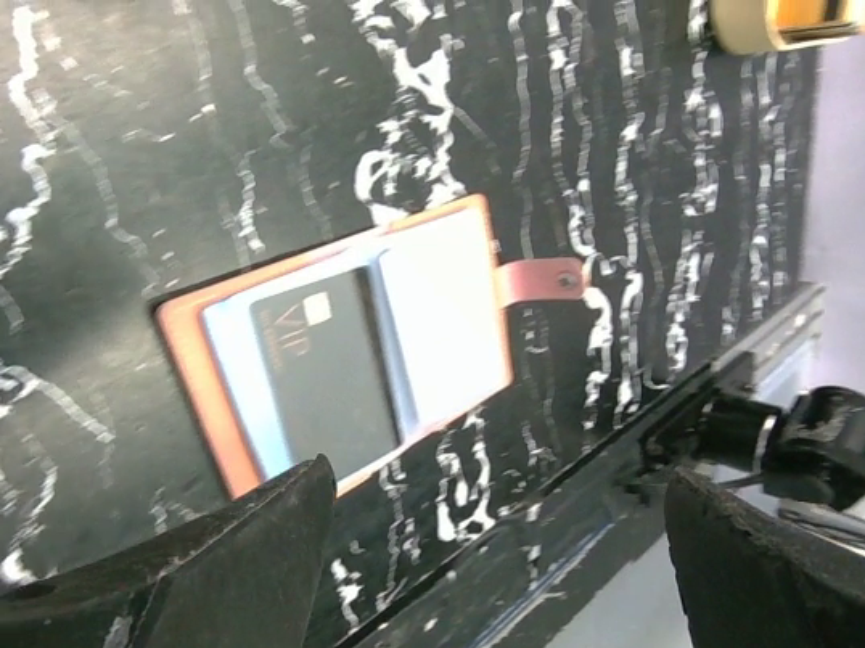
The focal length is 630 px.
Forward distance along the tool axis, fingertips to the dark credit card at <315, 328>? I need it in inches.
Around 3.7 in

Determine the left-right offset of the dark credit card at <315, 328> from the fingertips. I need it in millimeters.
Left 72 mm

